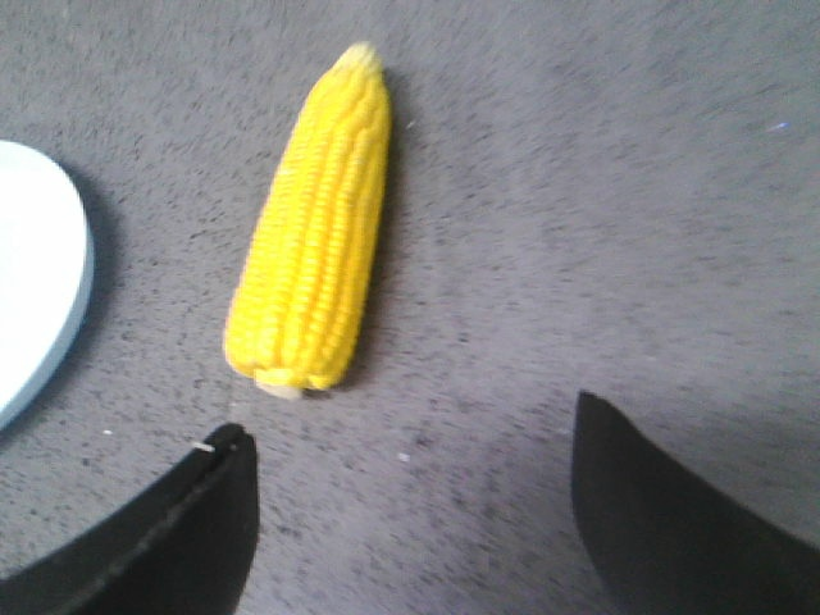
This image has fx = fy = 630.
Is it the plate at (39, 274) or the corn at (314, 224) that's closer to the gripper fingers? Tell me briefly.
=> Looks like the corn.
